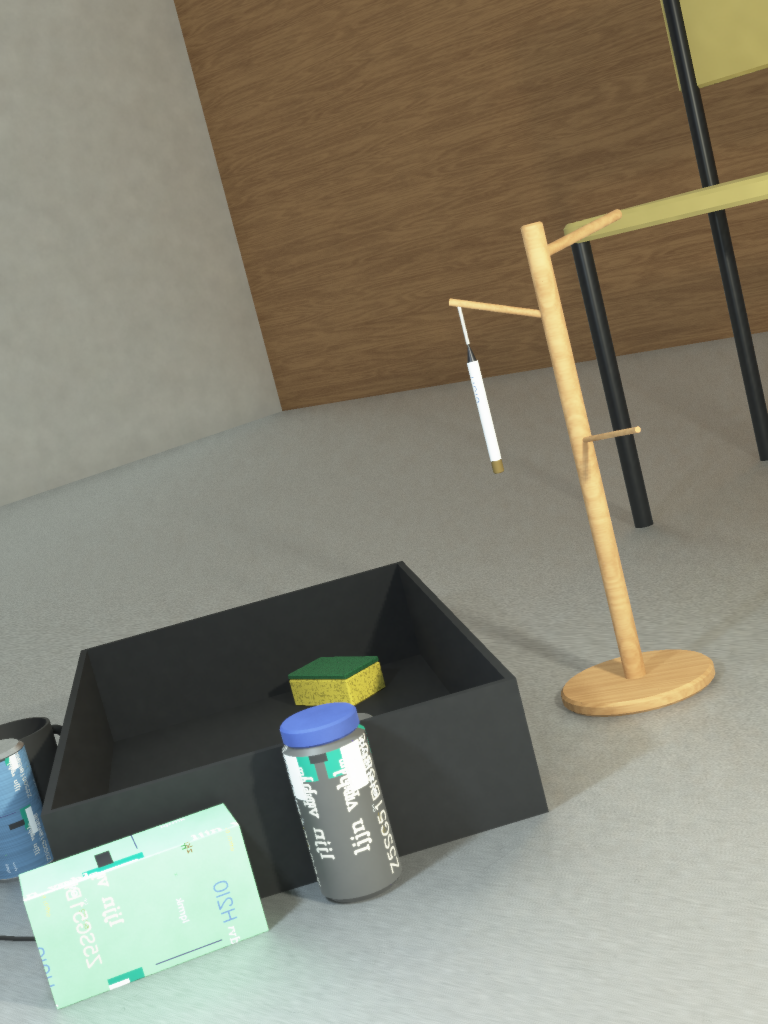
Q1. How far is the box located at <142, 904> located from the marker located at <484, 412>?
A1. 0.60 metres.

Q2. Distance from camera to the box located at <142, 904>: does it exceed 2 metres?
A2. No.

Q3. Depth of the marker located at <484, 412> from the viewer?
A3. 1.48 metres.

